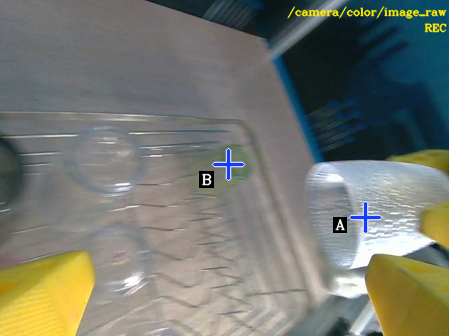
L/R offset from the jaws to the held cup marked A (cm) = right by 8
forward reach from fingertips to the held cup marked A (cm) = 7
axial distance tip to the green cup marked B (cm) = 28
